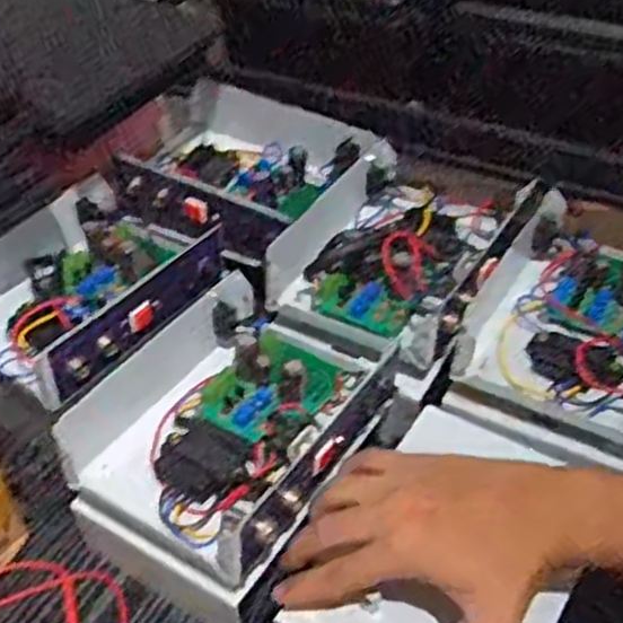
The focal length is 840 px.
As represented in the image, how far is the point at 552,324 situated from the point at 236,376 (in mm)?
241

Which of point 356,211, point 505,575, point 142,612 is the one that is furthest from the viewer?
point 356,211

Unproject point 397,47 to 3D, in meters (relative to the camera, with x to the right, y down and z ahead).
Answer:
(0.084, -0.259, 0.859)

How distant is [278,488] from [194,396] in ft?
0.411

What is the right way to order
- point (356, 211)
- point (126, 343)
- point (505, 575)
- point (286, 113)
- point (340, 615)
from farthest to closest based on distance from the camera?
point (286, 113), point (356, 211), point (126, 343), point (340, 615), point (505, 575)

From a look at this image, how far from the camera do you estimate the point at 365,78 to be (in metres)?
0.900

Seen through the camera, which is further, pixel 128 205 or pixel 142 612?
pixel 128 205

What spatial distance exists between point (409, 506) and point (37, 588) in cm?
27.9

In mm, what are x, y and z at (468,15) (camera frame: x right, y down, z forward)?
(142, -268, 796)

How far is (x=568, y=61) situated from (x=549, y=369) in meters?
0.309

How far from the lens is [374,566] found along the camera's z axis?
1.558 feet

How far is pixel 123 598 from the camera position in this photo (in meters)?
0.570

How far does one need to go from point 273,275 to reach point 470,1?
13.03 inches

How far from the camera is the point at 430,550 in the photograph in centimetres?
46.2

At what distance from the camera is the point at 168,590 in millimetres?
573

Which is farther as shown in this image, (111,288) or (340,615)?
(111,288)

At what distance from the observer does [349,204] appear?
2.409 ft

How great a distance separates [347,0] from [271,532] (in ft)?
1.872

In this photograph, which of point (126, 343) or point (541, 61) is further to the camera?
point (541, 61)

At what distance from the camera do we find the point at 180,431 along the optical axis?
57.6 cm

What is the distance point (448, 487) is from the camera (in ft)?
1.592

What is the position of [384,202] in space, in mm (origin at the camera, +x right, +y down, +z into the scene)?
(64, -97, 767)

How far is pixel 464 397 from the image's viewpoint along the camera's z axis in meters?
0.625
